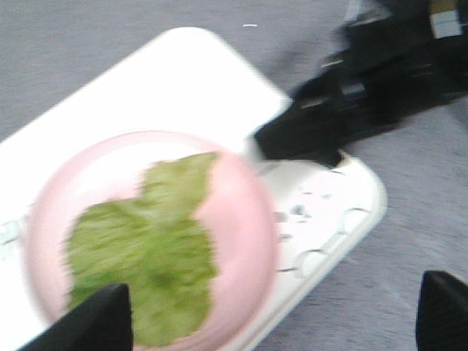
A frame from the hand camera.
Query: left/right distance from the fingertips to the plate
Result: left: 2.6 cm
Query: The plate: how far in front of the fingers, along the direction the hand points?
Result: 26.9 cm
